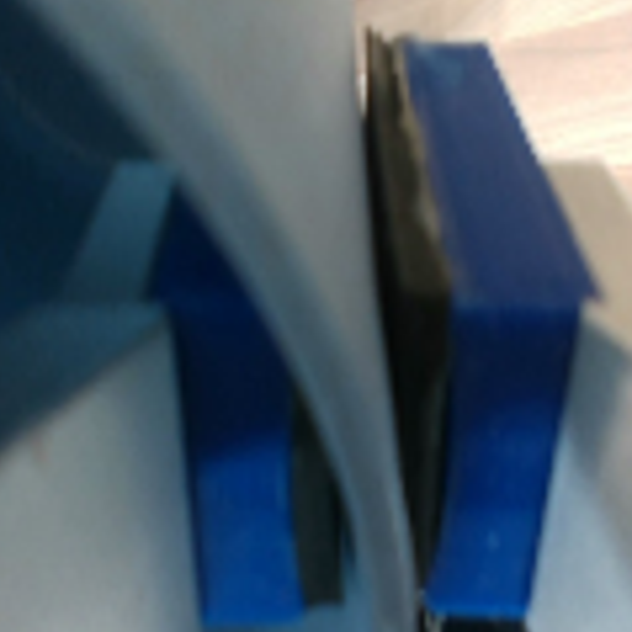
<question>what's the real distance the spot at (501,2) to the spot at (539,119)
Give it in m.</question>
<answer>roughly 0.057 m</answer>
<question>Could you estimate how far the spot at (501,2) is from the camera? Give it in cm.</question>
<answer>roughly 39.1 cm</answer>
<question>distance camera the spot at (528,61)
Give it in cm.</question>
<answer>roughly 39.3 cm</answer>
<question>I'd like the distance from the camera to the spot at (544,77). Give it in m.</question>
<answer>roughly 0.394 m</answer>
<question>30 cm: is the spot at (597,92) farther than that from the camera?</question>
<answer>yes</answer>
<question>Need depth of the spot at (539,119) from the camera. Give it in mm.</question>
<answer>roughly 402 mm</answer>
